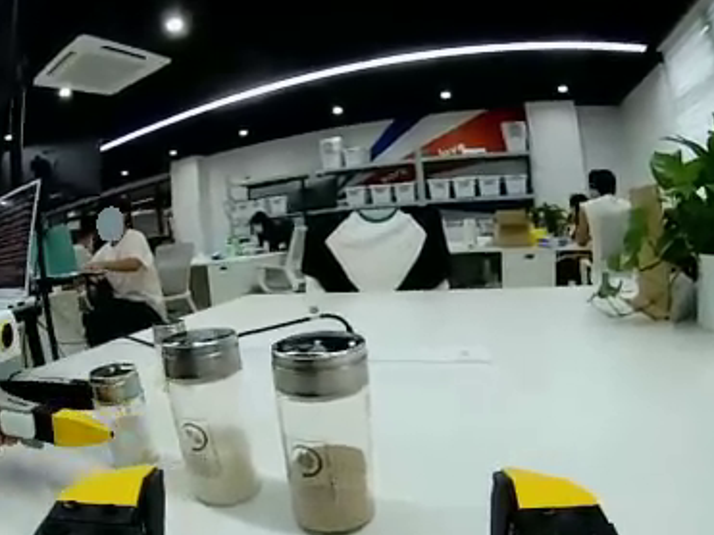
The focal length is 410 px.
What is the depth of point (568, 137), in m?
4.14
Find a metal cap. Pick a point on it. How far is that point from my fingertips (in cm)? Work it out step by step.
Where the fingertips would meet: at (360, 457), depth ≈ 12.8 cm
Metal cap: at (320, 364), depth ≈ 20.1 cm
Ahead = object depth − fingertip depth = 20.1 − 12.8 = 7.3 cm
Right of the fingertips ≈ -1.5 cm
Down from the fingertips ≈ -1.9 cm
Distance = √(ahead² + right² + down²) = √(7.3² + (-1.5)² + (-1.9)²) = 7.7 cm
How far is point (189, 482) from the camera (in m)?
0.26
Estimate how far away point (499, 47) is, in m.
2.90
